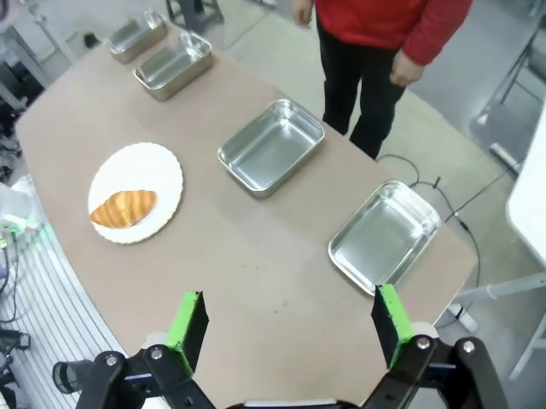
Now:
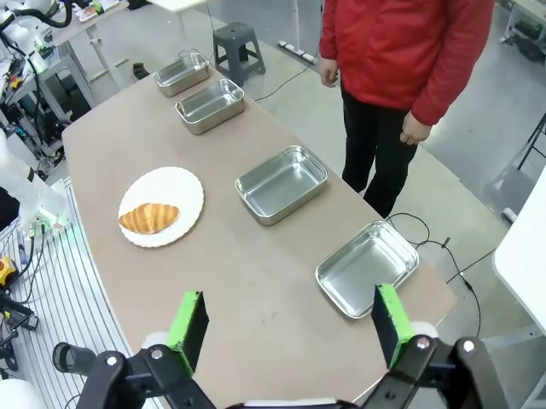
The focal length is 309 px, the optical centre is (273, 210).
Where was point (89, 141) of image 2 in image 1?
[44, 129]
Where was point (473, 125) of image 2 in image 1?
[450, 60]
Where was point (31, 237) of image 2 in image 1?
[4, 248]
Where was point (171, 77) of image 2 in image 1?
[126, 42]
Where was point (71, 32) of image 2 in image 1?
[14, 16]
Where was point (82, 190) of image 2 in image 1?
[45, 187]
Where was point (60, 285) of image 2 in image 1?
[43, 293]
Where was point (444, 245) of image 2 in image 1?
[435, 186]
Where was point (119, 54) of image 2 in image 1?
[67, 28]
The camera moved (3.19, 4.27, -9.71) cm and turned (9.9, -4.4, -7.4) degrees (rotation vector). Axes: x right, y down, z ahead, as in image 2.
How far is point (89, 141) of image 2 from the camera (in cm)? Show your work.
In image 1: (44, 129)
Lens distortion: too large to triangulate
Depth by eye ≈ 88.8 cm
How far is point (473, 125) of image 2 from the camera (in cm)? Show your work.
In image 1: (450, 60)
Lens distortion: too large to triangulate
Depth by eye ≈ 191.9 cm
